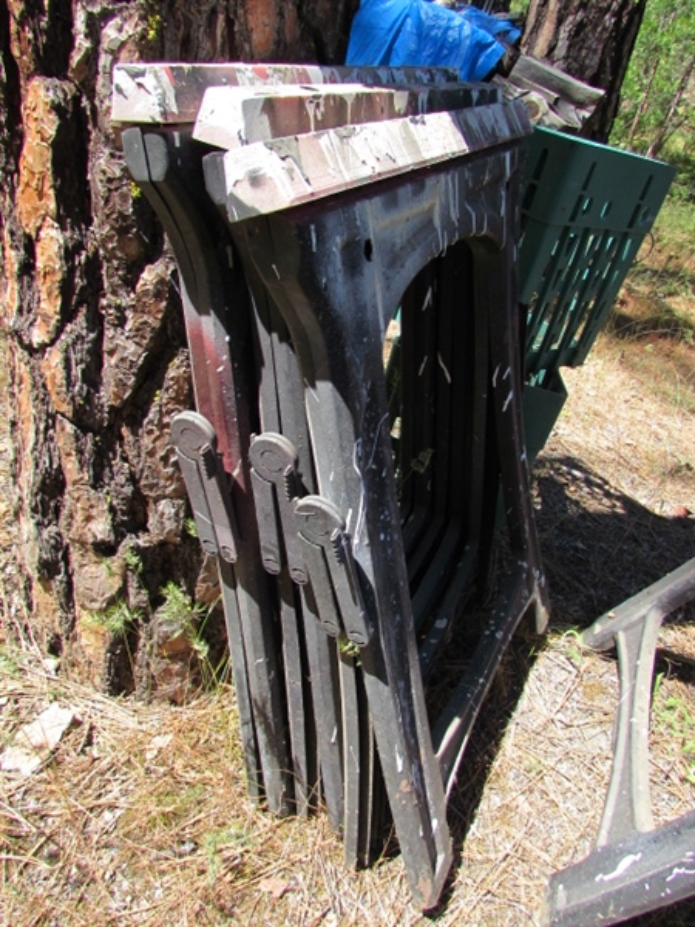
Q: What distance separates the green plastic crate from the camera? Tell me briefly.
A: It's 115.9 cm away.
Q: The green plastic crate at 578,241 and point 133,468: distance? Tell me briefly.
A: Close to 56.8 cm.
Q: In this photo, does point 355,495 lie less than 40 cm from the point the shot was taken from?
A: No
